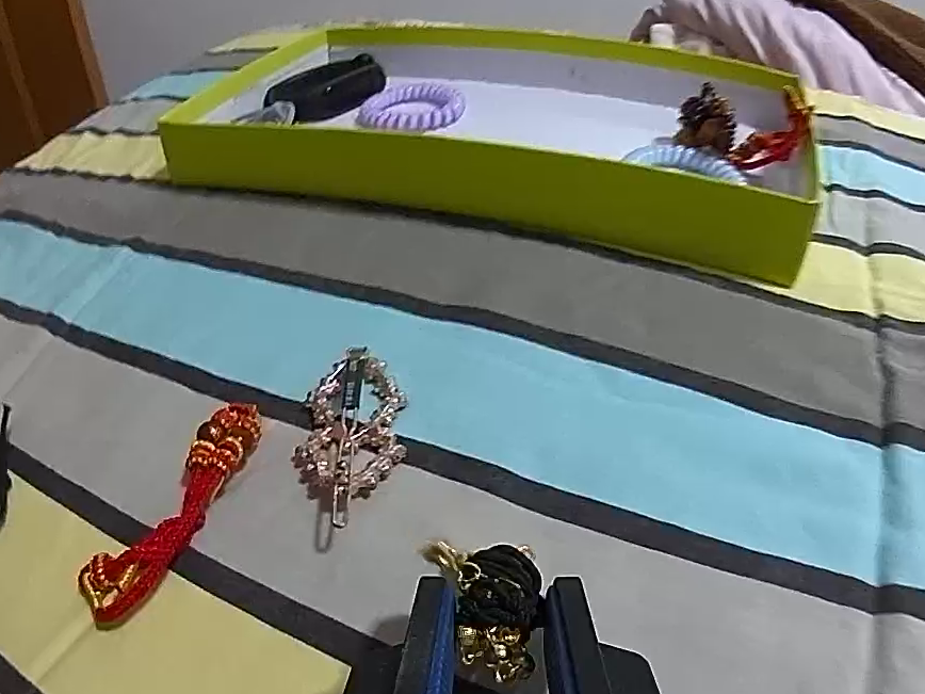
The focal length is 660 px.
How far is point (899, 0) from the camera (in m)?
1.071
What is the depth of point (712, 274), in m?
0.208
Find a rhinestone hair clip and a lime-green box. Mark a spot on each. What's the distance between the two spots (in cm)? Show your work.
Rhinestone hair clip: pixel (352, 442), depth ≈ 16.5 cm
Lime-green box: pixel (498, 189), depth ≈ 21.8 cm
Offset across the image ≈ 9.5 cm
Depth offset = 21.8 - 16.5 = 5.3 cm
Total distance = √(offset across the image² + depth offset²) = √(9.5² + 5.3²) = 10.9 cm
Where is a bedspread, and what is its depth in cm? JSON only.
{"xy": [711, 402], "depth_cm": 17.2}
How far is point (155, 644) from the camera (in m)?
0.129
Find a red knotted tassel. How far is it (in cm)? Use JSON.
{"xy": [184, 525], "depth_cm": 14.5}
